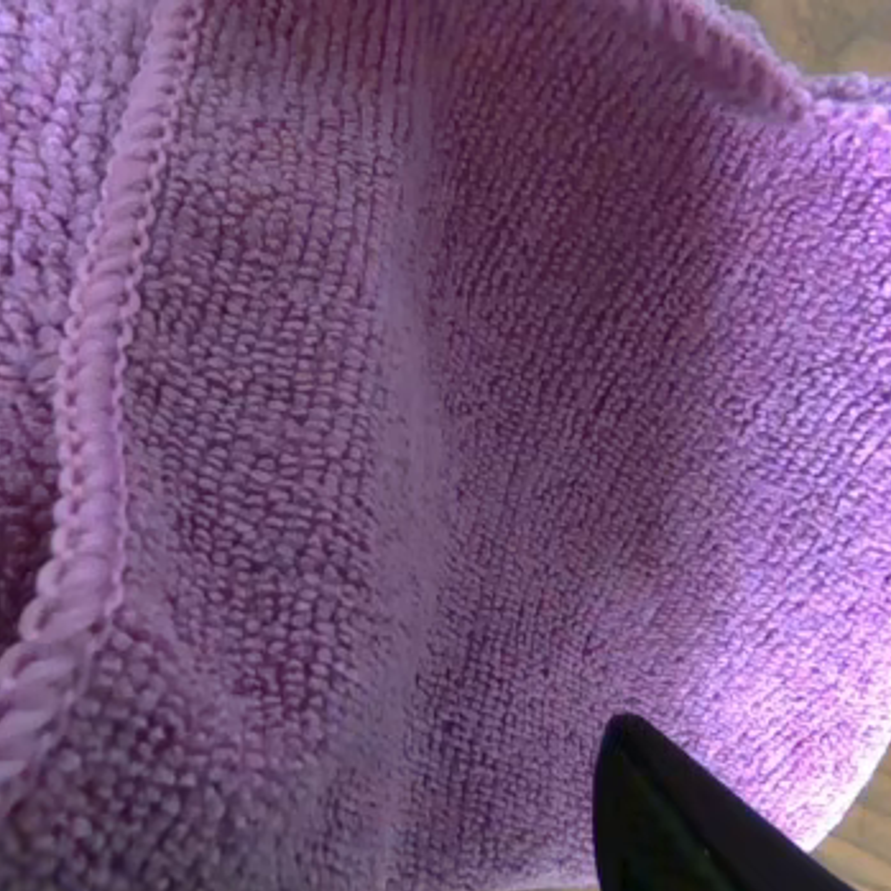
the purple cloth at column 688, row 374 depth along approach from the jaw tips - 0.062 m
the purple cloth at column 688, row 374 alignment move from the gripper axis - 0.052 m to the right; 0.024 m up
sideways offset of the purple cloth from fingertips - 0.052 m to the right
